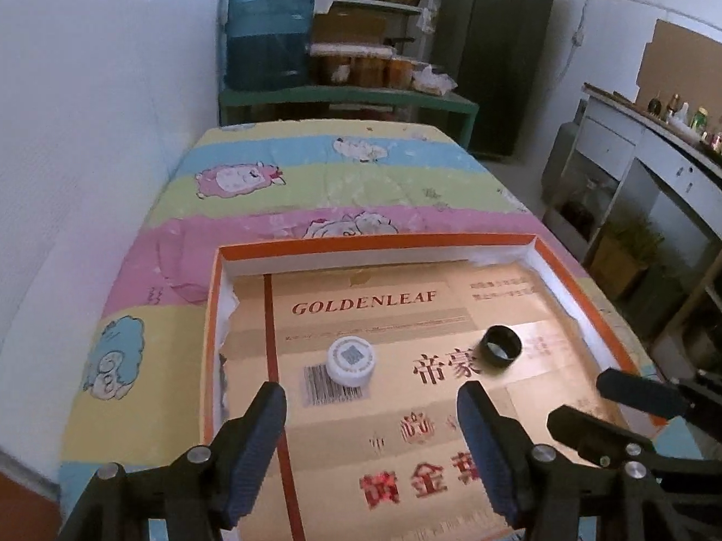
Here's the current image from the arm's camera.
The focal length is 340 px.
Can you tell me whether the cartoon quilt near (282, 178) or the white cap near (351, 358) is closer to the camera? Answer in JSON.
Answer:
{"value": "white cap"}
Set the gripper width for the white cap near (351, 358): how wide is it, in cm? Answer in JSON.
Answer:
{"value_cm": 2.8}
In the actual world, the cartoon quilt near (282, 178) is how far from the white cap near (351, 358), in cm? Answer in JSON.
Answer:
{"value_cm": 28.9}
